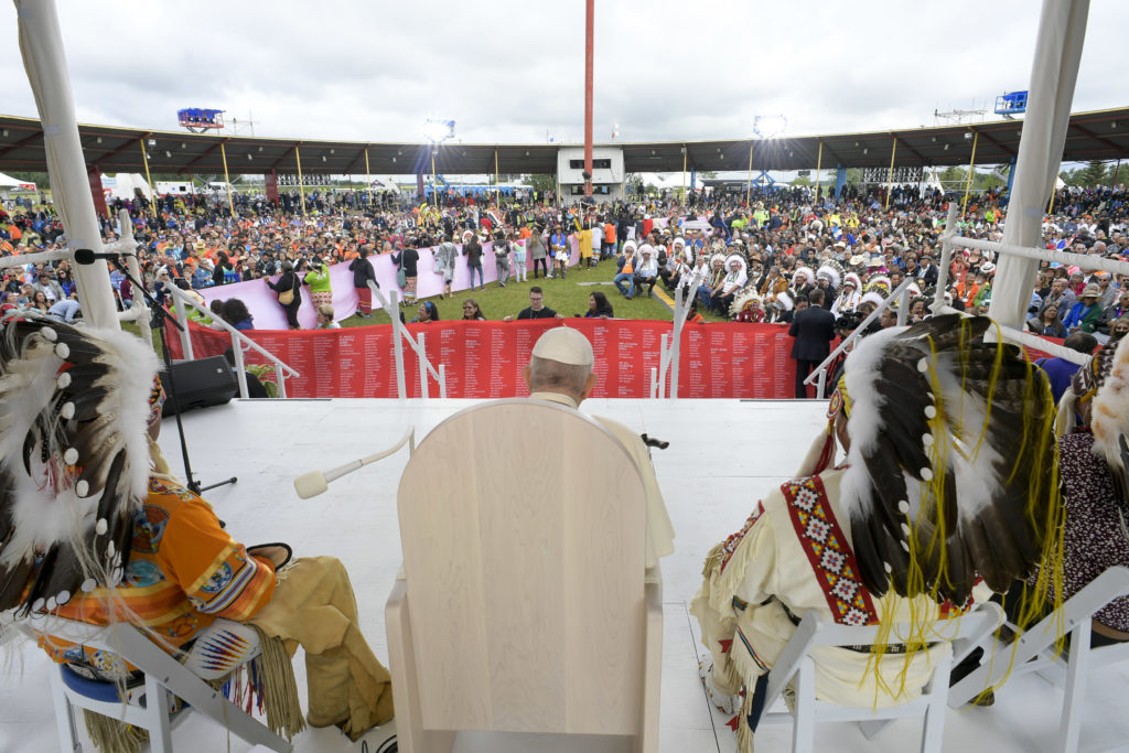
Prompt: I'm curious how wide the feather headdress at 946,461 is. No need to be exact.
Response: 55 cm

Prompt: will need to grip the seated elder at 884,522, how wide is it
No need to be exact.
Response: 61 cm

